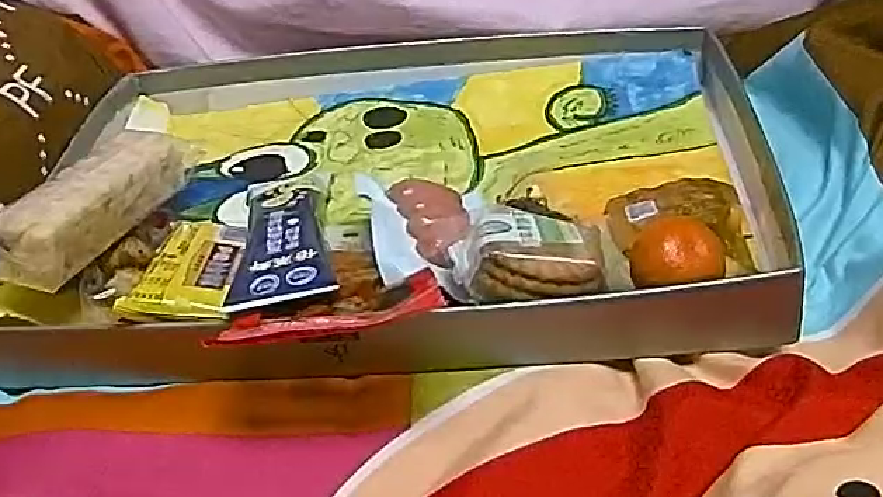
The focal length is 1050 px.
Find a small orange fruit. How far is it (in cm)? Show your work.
Location: (677, 252)
Opposite edges: (628, 250), (725, 250)
Size in the image = 725 - 628 = 97 px
Physical size ≈ 3.7 cm
Distance from the camera = focal length * physical size / size in the image = 1050 * 3.7 / 97 = 40.1 cm
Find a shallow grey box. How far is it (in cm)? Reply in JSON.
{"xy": [381, 343], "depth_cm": 39.6}
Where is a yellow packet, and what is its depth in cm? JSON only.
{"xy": [178, 274], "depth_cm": 43.1}
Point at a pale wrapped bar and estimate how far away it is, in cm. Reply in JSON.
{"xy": [87, 209], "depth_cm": 44.3}
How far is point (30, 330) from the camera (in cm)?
41.2
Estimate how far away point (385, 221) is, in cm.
43.5
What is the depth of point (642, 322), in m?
0.381
